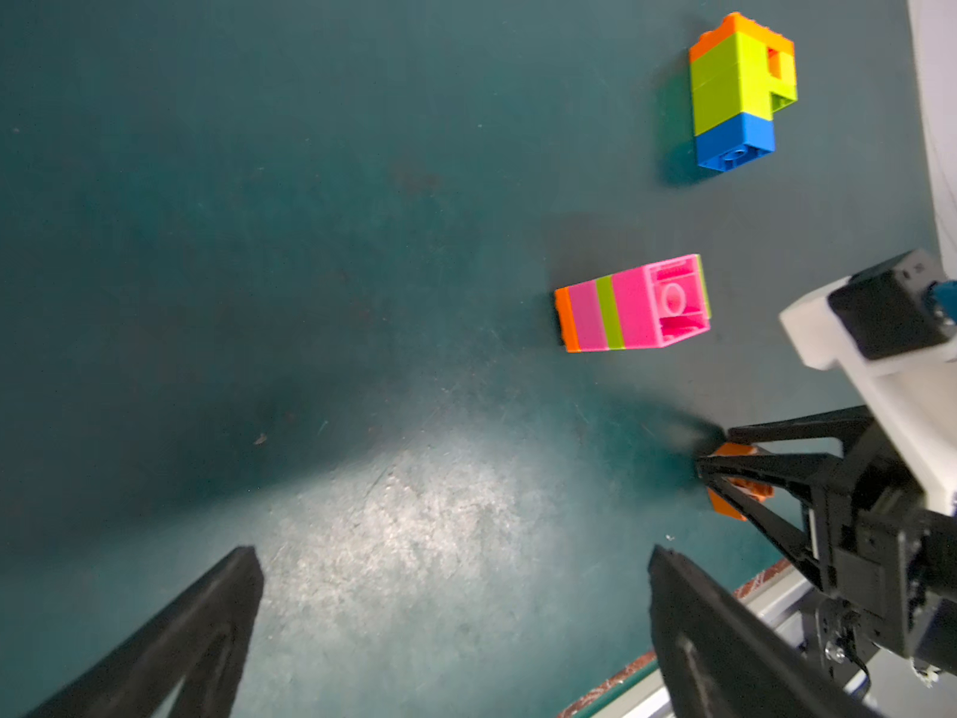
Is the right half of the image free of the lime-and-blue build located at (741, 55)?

no

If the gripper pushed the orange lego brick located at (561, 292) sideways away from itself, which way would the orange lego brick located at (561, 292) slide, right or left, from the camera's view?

right

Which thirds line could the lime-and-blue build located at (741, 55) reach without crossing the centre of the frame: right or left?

right

